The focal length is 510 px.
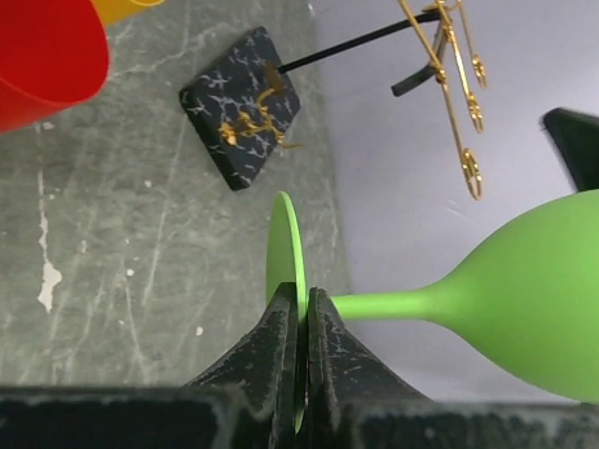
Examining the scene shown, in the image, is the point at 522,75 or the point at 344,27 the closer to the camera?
the point at 522,75

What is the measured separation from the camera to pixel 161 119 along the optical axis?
0.544m

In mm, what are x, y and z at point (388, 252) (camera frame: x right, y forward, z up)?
(163, 920, -52)

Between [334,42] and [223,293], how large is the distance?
65.5 centimetres

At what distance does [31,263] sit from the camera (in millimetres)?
380

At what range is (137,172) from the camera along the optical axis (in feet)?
1.628

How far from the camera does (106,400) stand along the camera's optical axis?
3.4 centimetres

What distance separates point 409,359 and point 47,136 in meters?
0.695

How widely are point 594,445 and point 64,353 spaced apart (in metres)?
0.418

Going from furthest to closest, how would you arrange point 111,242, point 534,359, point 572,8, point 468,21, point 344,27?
1. point 344,27
2. point 468,21
3. point 572,8
4. point 111,242
5. point 534,359

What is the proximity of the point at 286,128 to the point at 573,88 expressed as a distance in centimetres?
46.7

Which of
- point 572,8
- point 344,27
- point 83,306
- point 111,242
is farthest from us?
point 344,27

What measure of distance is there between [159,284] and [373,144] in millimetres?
581

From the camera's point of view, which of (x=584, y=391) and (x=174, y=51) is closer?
(x=584, y=391)

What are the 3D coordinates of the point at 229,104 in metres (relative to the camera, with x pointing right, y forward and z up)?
(-0.087, 0.634, 0.149)

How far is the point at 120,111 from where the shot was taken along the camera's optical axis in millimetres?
494

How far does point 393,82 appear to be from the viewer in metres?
0.955

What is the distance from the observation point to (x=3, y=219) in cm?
36.8

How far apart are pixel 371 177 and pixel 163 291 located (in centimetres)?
55.3

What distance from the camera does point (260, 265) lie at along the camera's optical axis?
65.6 cm

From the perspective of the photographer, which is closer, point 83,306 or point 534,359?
point 534,359

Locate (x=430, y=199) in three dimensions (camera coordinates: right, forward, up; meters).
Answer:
(0.232, 0.895, 0.043)

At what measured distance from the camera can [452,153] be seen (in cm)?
88.5
